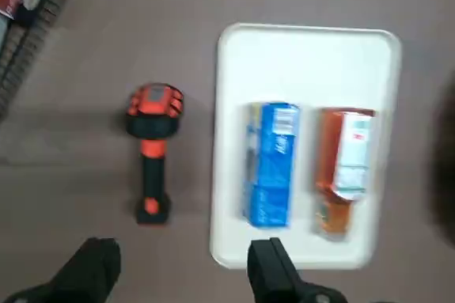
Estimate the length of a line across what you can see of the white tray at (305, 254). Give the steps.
True span ≈ 27.6 cm
Opposite edges: (213, 145), (387, 153)
Span in pixels = sqrt((387 - 213)^2 + (153 - 145)^2) = 174 px
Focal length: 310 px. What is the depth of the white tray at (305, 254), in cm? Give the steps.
Distance from the camera = focal length * true span / span in pixels = 310 * 27.6 / 174 = 49.2 cm
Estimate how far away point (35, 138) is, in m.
0.47
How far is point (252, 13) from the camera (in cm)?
43.6
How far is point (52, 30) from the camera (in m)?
0.43
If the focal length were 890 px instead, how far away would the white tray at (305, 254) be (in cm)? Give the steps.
Distance from the camera = focal length * true span / span in pixels = 890 * 27.6 / 174 = 141.2 cm
